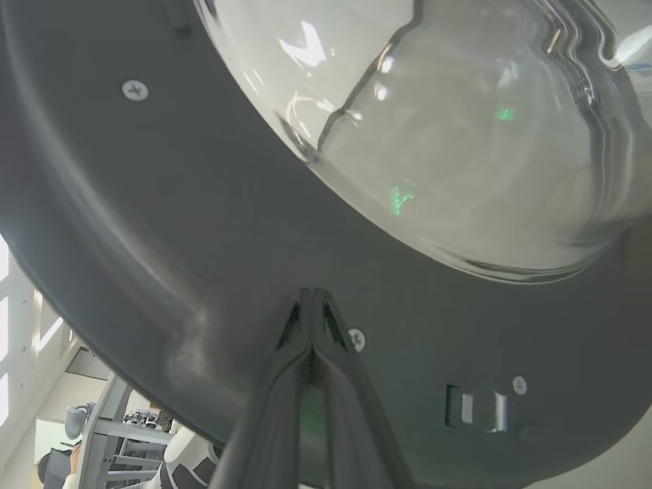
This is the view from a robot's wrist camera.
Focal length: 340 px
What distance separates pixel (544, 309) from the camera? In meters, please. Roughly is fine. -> 0.13 m
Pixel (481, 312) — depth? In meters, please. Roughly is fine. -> 0.12 m
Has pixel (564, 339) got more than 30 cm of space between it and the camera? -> No
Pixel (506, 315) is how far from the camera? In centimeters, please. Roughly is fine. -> 12 cm
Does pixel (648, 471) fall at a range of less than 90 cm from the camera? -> Yes
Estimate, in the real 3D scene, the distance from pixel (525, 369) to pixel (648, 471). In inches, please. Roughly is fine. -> 18 in
